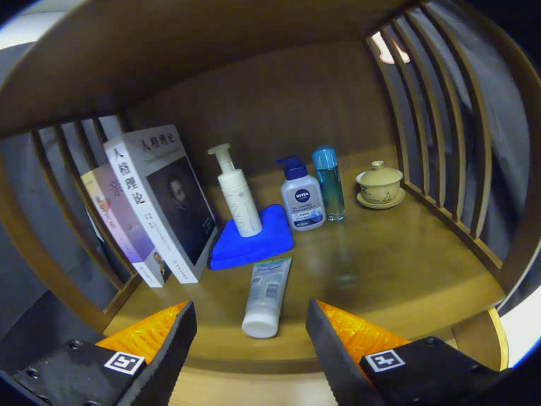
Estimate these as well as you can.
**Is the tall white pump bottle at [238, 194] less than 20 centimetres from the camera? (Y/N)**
N

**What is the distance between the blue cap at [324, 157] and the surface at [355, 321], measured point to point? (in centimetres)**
28.2 centimetres

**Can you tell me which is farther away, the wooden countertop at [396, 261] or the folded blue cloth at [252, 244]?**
the folded blue cloth

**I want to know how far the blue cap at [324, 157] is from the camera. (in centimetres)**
33.8 centimetres

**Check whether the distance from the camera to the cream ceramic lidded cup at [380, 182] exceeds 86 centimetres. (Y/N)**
N

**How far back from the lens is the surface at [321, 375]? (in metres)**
0.143 metres

